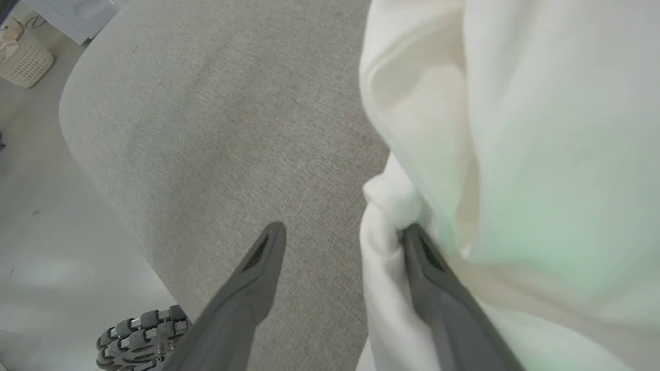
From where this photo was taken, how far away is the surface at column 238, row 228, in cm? Roughly 16.0 centimeters from the viewpoint.
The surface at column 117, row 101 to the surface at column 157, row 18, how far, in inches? Around 3.2 inches, point to point.
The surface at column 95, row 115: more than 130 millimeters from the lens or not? yep
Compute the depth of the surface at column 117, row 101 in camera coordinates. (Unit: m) 0.244 meters or so.
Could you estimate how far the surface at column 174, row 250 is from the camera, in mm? I'd estimate 177 millimeters.
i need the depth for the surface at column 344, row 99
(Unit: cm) It's 15.9 centimeters away.
